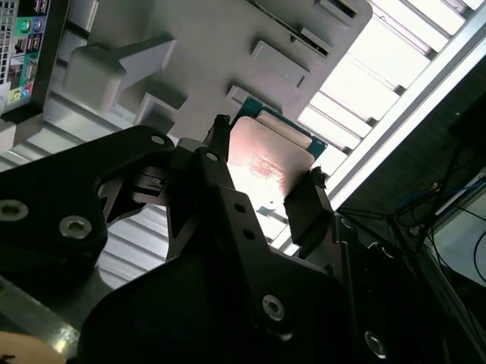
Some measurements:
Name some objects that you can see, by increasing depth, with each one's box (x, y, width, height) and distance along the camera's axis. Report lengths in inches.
1. gray plastic panel: [252, 41, 58, 48]; 10.9 in
2. gray plastic panel: [89, 0, 283, 140]; 11.1 in
3. black cable: [339, 207, 47, 13]; 52.3 in

